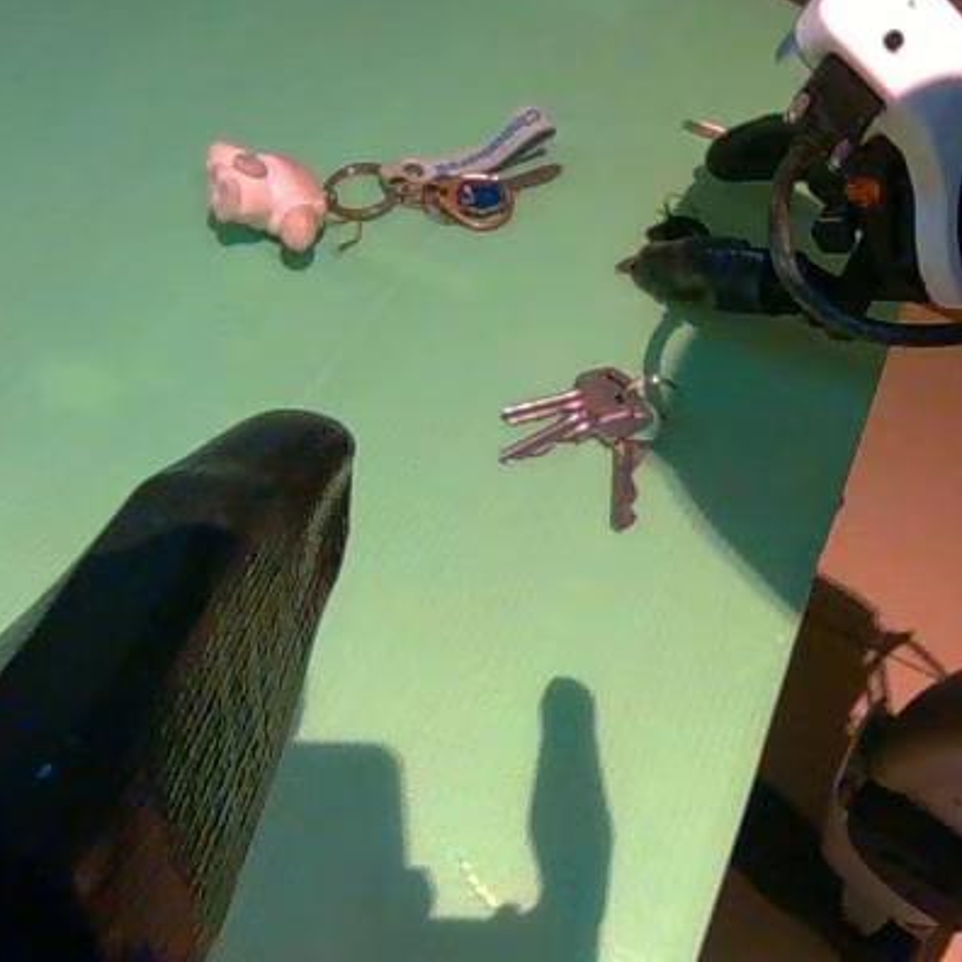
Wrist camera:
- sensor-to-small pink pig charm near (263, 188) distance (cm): 32.4
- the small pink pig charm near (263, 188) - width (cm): 2.6
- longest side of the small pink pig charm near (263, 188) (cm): 4.2
